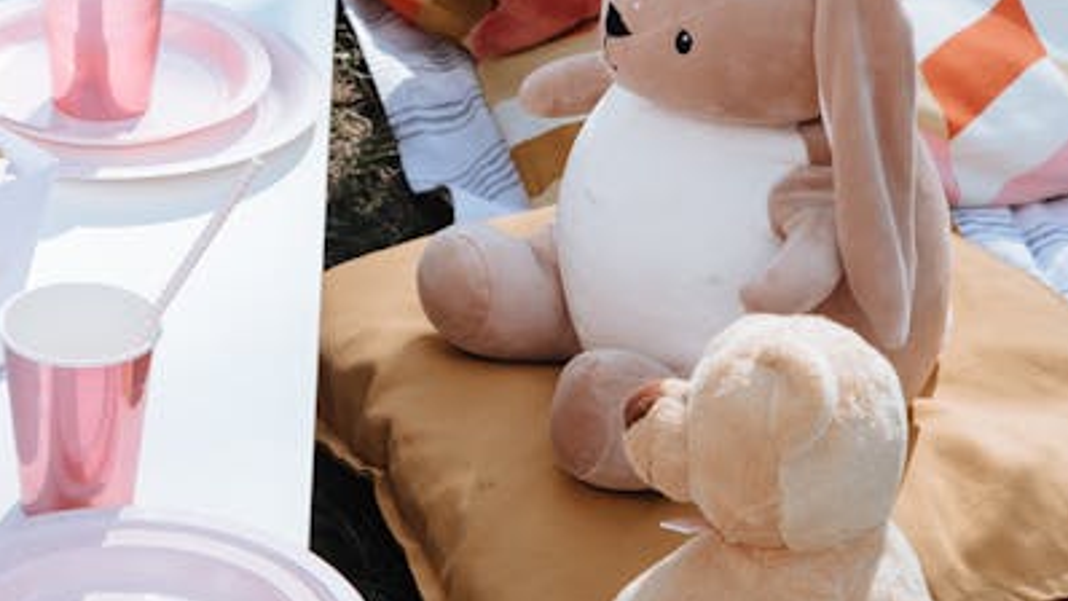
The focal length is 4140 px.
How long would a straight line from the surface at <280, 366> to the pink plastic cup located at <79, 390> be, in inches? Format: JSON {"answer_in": 7.5}
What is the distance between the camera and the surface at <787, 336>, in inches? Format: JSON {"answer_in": 71.8}
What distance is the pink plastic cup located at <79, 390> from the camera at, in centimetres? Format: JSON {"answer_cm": 170.6}
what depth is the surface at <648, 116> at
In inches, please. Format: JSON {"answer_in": 85.3}
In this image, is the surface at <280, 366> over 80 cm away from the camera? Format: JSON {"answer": true}
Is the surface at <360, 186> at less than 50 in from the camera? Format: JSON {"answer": false}
